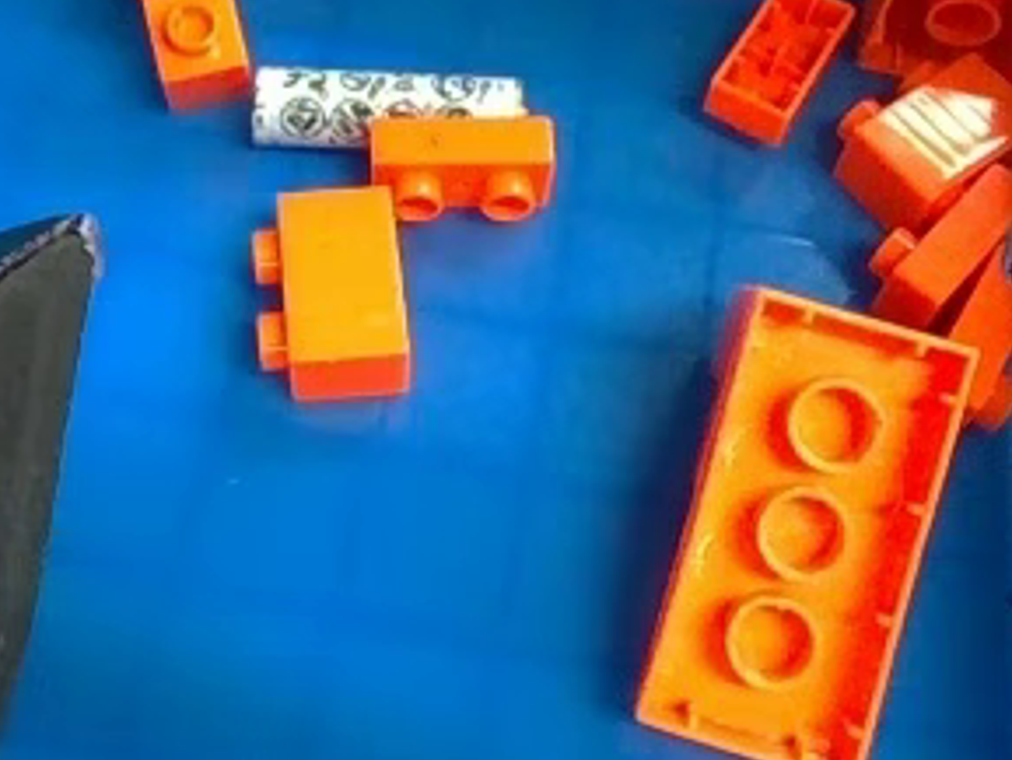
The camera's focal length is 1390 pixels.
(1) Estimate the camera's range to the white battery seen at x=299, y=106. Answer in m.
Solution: 0.228 metres.
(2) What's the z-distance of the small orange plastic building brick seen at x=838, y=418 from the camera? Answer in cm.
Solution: 18.5 centimetres.
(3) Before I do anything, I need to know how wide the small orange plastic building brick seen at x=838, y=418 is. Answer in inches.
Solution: 1.2 inches.
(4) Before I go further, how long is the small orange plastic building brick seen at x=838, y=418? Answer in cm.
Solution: 5.8 centimetres.
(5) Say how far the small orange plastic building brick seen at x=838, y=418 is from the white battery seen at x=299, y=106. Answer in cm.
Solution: 9.9 centimetres.
